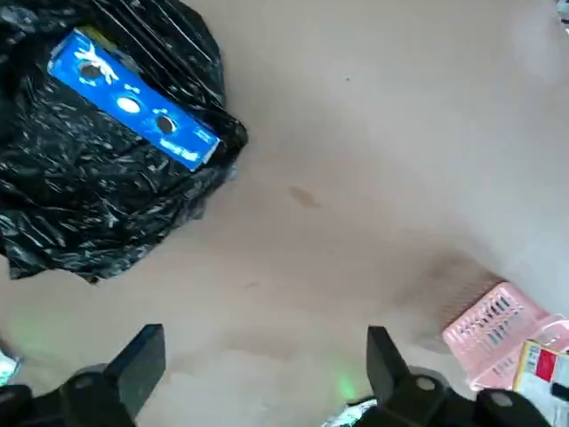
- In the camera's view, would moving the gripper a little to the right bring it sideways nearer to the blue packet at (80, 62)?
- no
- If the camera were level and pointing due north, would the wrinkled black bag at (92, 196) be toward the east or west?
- west
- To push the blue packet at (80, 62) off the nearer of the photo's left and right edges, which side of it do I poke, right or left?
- right
